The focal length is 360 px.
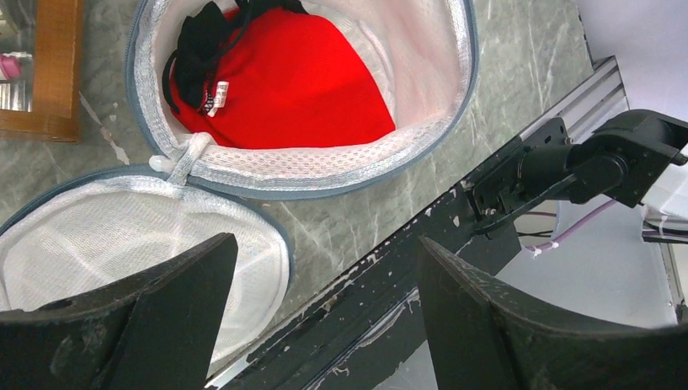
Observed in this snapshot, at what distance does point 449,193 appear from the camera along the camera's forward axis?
39.3cm

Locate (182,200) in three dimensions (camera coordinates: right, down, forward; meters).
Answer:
(-0.081, 0.003, 0.180)

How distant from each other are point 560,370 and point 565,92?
0.553 meters

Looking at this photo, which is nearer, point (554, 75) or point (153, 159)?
point (153, 159)

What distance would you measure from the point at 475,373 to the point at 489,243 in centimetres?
36.4

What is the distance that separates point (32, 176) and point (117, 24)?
0.368ft

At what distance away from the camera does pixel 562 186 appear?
1.250ft

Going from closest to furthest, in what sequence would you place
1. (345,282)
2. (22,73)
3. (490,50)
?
1. (22,73)
2. (345,282)
3. (490,50)

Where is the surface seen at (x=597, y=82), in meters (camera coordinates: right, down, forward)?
(0.379, -0.167, 0.545)

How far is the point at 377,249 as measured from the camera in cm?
34.7

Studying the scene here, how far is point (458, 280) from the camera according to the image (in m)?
0.097

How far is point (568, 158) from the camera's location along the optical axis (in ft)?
1.232

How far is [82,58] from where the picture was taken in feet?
0.757

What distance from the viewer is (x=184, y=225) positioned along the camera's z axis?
19.0 cm

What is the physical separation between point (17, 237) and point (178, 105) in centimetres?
10.1

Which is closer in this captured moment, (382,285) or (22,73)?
(22,73)

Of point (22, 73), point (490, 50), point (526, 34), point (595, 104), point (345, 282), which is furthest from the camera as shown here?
point (595, 104)

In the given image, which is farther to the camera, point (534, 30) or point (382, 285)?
point (534, 30)

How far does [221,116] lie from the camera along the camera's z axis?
0.225 m

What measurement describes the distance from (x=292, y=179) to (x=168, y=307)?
105 millimetres

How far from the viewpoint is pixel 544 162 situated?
1.315ft

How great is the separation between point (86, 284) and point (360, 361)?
0.768 feet

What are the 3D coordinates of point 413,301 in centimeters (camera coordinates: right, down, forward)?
(7.0, 10.6, 36.3)
